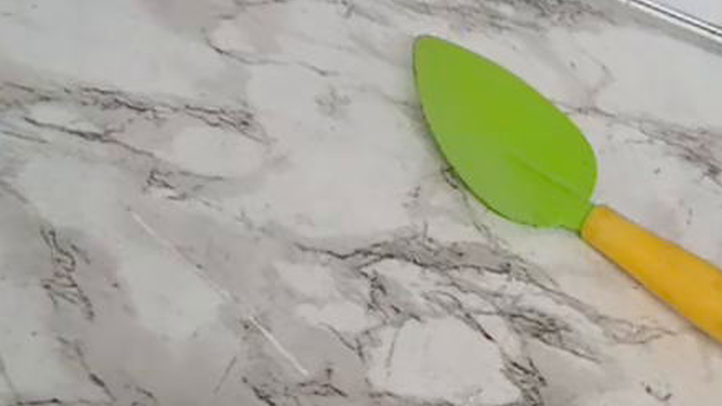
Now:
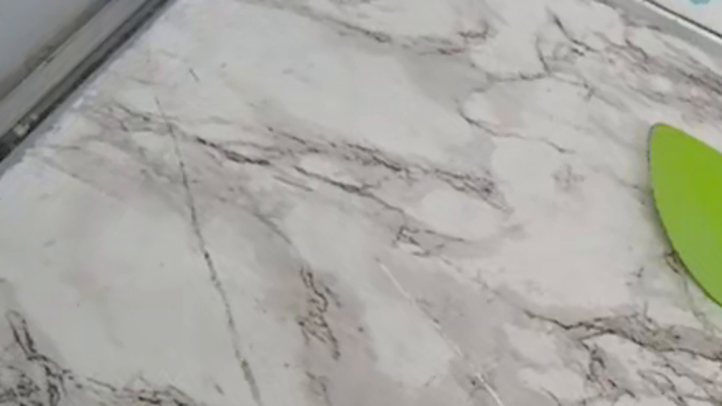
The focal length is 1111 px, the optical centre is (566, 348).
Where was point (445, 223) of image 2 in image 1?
[201, 162]
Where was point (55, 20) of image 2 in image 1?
out of view
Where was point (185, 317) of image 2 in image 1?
out of view
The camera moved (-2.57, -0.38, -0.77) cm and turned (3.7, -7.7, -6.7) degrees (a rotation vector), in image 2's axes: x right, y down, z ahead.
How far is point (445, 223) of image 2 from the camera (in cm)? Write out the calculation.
In image 1: (201, 162)
Lens distortion: small, but non-square pixels can throw off triangulation
Depth ≈ 46.5 cm
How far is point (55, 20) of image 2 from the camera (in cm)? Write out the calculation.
In image 1: out of view, so can't triangulate
Depth ≈ 52.6 cm
